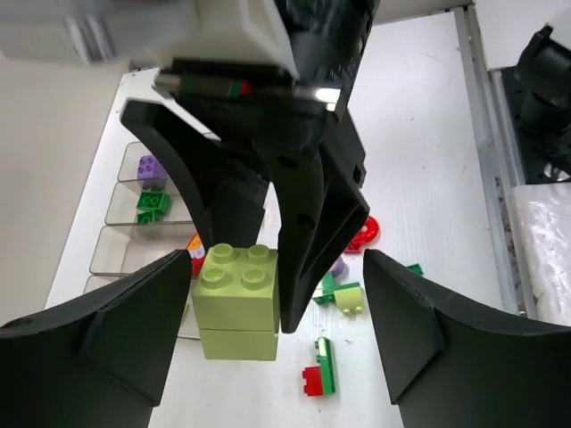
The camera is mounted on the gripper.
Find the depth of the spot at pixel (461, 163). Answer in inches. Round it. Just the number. 19
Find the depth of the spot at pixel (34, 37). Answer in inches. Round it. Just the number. 3
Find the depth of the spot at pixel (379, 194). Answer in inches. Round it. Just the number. 20
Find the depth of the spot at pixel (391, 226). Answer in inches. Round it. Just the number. 19
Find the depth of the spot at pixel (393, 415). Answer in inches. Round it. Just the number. 16
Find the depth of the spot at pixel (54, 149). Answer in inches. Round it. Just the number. 24
